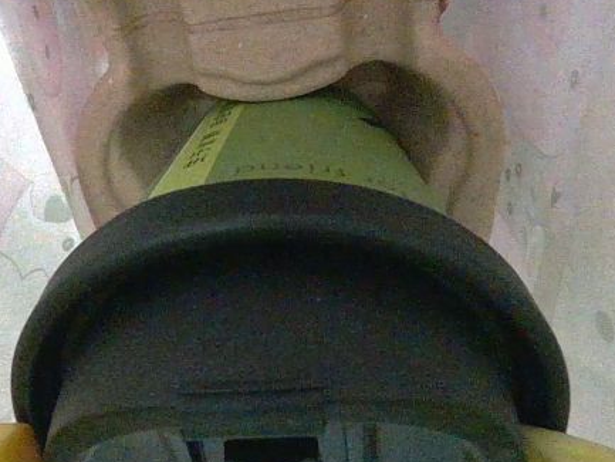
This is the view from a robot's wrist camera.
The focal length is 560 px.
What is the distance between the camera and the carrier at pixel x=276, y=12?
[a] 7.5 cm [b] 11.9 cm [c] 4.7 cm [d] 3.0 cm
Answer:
[b]
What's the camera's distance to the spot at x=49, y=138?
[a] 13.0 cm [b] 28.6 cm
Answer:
[a]
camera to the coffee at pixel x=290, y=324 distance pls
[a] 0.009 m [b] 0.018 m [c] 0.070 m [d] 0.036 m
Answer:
[c]
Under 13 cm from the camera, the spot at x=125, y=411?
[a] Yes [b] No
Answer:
[a]
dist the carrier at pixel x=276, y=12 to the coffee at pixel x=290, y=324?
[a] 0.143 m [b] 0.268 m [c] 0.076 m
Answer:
[c]
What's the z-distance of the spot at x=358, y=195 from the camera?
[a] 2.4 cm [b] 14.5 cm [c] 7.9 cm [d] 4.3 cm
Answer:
[c]
